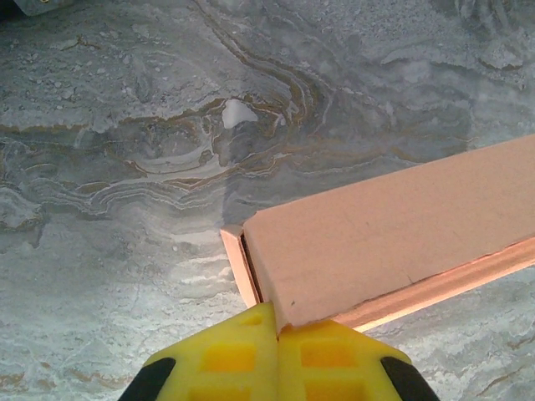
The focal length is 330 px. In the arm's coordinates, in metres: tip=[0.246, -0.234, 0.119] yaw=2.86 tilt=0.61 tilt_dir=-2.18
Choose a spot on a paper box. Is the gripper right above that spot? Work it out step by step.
Paper box: pixel (393, 226)
Spot straight below the gripper: (239, 284)
Gap right in the image: about 0.033 m
Gap up in the image: about 0.027 m
Image right, in the arm's axes = (cos(yaw), sin(yaw)) = (cos(2.86), sin(2.86)) = (-0.961, 0.278)
Image up, in the arm's axes = (-sin(yaw), cos(yaw)) = (-0.278, -0.961)
Move = gap right * image right + gap up * image up = 0.033 * (-0.961, 0.278) + 0.027 * (-0.278, -0.961) = (-0.039, -0.017) m
New position = tip + move = (0.246, -0.234) + (-0.039, -0.017) = (0.207, -0.251) m
Length of the move = sqrt((-0.039)^2 + (-0.017)^2) = 0.043 m
Lined up (within 0.02 m)? 0.043 >= 0.02, so no
